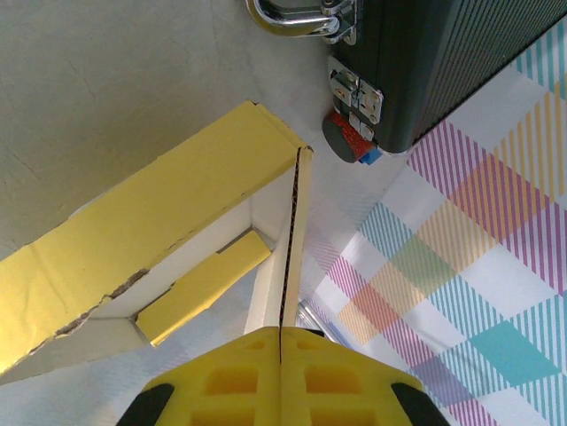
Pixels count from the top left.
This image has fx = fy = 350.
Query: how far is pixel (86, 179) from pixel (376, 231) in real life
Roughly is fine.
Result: ~53 centimetres.
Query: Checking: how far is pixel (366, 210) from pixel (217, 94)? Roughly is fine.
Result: ~44 centimetres.
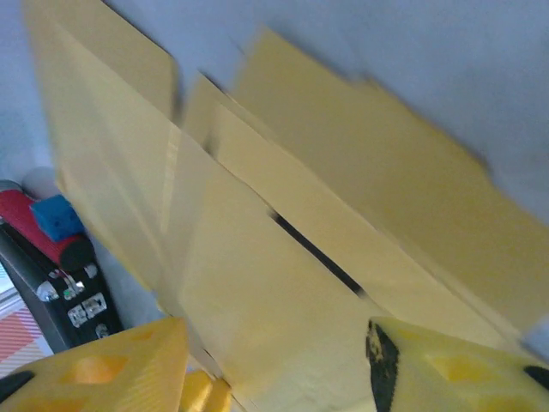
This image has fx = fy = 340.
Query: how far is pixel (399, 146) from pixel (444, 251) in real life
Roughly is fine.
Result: ~4 centimetres.
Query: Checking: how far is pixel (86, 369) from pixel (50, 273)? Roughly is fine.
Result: ~37 centimetres.
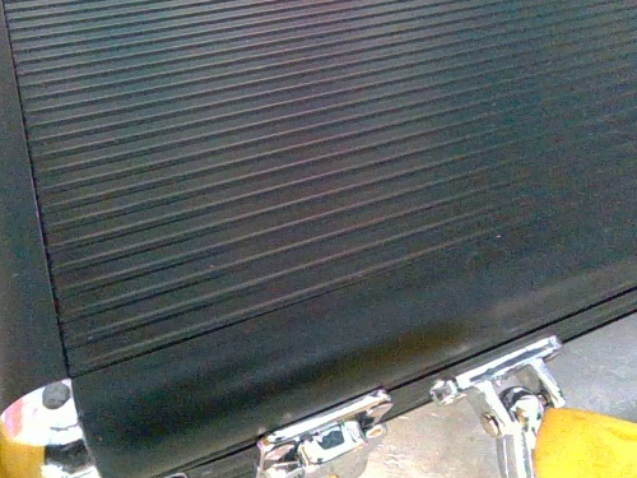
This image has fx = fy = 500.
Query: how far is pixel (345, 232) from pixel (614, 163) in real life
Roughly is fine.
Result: ~7 centimetres.
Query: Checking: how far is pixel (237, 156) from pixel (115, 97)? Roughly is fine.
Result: ~3 centimetres.
